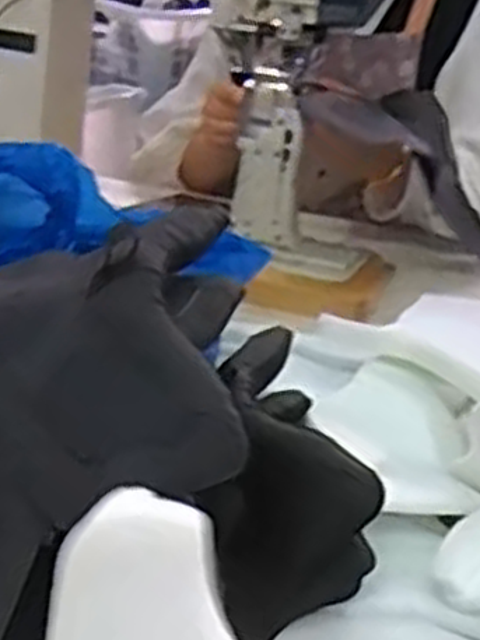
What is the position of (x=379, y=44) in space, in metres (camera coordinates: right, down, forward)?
(0.166, -0.333, 1.278)

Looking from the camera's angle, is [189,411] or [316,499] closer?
[189,411]

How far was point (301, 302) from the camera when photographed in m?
0.960

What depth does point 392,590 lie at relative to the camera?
587 mm

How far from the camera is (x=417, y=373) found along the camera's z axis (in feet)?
2.736

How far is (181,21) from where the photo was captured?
8.435 ft

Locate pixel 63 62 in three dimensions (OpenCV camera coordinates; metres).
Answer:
(-0.201, -0.290, 1.136)

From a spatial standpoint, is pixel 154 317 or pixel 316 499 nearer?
pixel 154 317

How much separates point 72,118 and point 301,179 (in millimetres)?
298

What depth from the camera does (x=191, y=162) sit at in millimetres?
1354

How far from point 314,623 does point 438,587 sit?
7.5 cm

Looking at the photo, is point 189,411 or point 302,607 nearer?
point 189,411

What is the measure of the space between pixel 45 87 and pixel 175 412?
753mm

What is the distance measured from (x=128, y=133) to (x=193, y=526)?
1.654 meters

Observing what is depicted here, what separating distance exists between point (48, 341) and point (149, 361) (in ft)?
0.210

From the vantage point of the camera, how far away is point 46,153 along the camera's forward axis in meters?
0.819

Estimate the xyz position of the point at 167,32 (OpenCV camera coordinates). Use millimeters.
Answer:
(-192, -726, 2600)

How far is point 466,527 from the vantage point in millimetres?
612

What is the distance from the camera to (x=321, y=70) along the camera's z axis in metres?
1.271

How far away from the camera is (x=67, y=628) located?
7.83 inches

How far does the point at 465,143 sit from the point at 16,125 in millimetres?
523
